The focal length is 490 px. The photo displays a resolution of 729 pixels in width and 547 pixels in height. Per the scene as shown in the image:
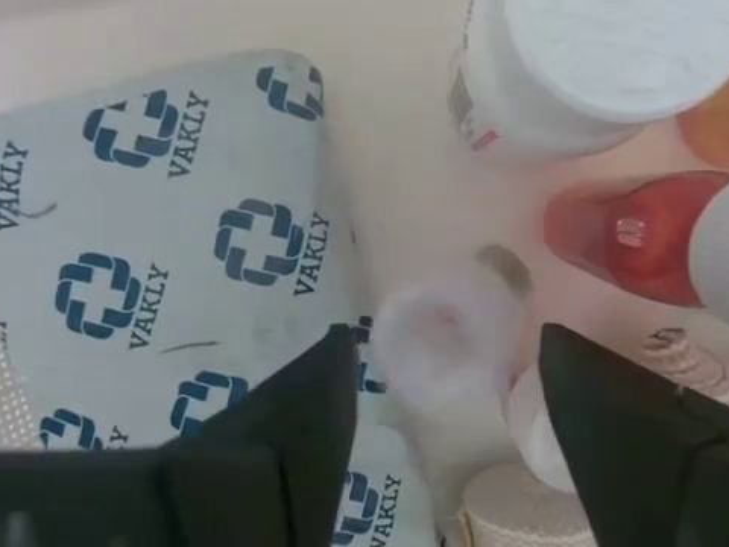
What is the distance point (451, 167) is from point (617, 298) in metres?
0.074

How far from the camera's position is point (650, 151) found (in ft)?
0.525

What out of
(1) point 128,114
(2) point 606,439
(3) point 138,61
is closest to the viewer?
(2) point 606,439

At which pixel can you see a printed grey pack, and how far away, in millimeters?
(140, 260), 144 millimeters

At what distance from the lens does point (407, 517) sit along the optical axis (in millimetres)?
151

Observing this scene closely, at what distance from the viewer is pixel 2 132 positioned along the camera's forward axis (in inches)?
5.35

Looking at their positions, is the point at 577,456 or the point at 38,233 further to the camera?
the point at 38,233

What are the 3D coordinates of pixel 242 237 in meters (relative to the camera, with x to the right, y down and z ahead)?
(-0.034, -0.010, 0.143)

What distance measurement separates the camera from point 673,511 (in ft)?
0.211

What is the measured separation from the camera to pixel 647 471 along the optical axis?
0.227 ft

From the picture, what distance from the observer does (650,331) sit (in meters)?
0.167

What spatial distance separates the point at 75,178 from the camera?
13.9 cm

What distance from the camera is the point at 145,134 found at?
0.139 meters

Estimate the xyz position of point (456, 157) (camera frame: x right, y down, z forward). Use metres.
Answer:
(0.031, -0.040, 0.167)

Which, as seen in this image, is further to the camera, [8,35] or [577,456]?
[8,35]

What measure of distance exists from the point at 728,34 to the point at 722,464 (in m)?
0.063

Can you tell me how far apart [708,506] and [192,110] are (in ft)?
0.466

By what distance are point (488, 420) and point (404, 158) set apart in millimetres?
93
